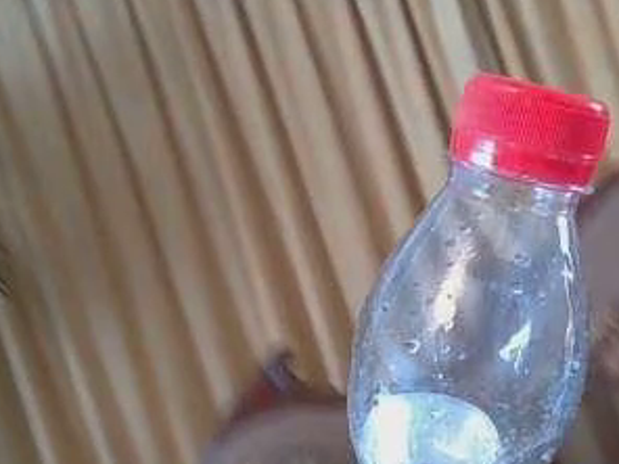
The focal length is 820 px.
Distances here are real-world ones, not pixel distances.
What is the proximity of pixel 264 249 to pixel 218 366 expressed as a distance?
419mm

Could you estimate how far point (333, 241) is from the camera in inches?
103.38

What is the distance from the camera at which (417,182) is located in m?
2.554

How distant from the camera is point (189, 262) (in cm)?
274.1

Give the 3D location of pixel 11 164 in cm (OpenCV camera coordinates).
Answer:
(-99.1, -22.2, 287.3)

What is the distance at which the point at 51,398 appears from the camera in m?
2.837

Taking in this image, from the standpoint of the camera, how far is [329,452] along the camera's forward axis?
6.231ft

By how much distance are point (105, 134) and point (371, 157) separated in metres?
0.890

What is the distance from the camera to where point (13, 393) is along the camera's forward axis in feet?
9.385

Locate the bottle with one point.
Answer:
(479, 337)

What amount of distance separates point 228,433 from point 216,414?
618 mm

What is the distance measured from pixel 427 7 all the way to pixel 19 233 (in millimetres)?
1537

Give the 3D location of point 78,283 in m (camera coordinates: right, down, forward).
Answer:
(-0.767, 0.176, 2.820)

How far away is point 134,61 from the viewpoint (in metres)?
2.783

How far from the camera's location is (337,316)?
2615 millimetres
